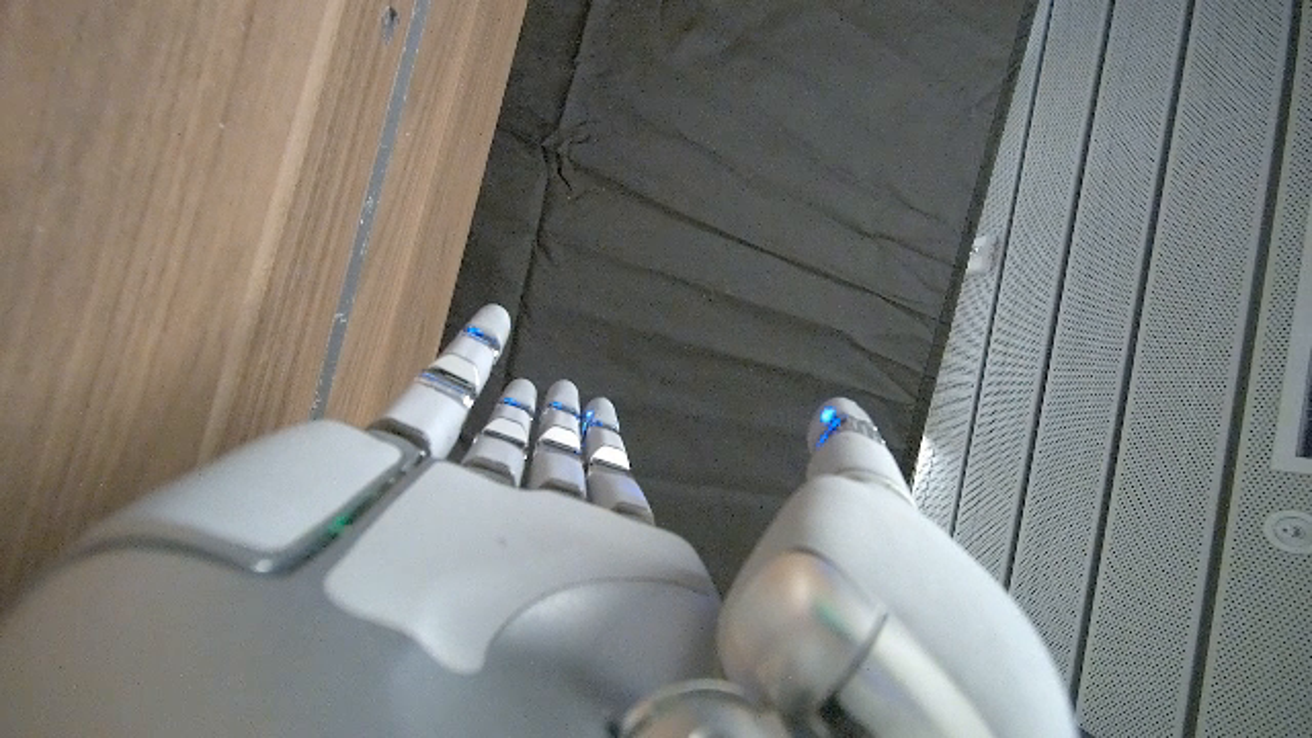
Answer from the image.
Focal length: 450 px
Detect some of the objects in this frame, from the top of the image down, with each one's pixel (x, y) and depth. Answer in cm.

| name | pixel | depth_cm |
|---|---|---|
| brown wooden panel | [466, 52] | 36.8 |
| dark gray cloth | [720, 222] | 72.3 |
| perforated metal panel | [1011, 384] | 144.6 |
| perforated metal panel | [1081, 406] | 125.1 |
| perforated metal panel | [937, 472] | 162.8 |

